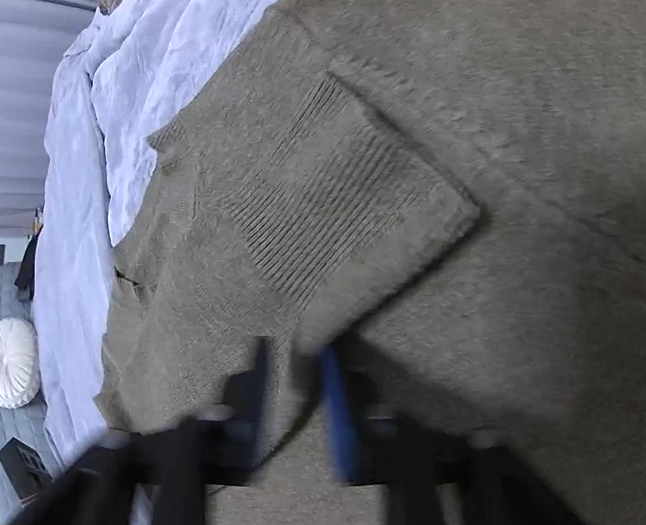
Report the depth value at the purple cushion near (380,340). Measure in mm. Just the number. not visible
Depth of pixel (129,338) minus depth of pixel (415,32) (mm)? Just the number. 156
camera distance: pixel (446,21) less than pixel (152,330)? yes
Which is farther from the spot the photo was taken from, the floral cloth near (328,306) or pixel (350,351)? not in the image
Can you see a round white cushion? yes
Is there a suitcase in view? no
